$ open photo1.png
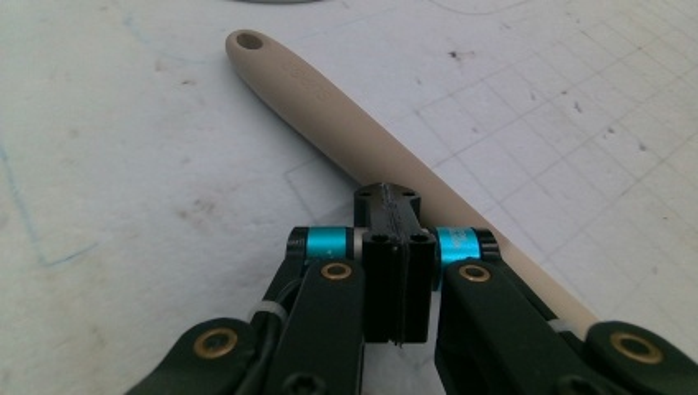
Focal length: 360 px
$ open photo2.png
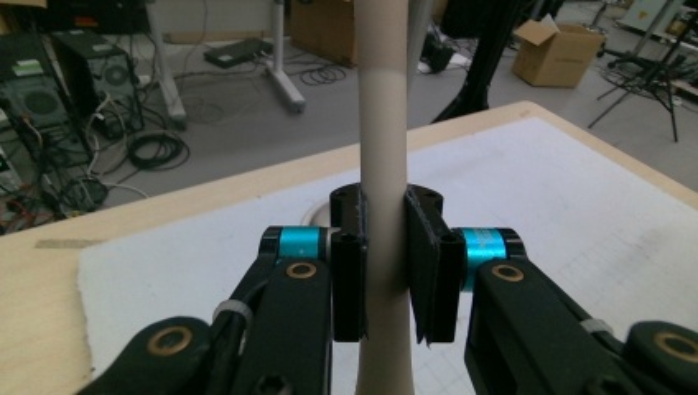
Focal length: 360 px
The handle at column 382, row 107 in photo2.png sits 9 cm from the camera.
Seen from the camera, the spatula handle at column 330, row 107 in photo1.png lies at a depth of 11 cm.
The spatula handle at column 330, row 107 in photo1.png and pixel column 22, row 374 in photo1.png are 11 cm apart.
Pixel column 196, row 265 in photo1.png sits 10 cm from the camera.
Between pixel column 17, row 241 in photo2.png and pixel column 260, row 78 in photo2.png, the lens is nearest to pixel column 17, row 241 in photo2.png.
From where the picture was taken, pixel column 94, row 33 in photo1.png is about 14 cm away.
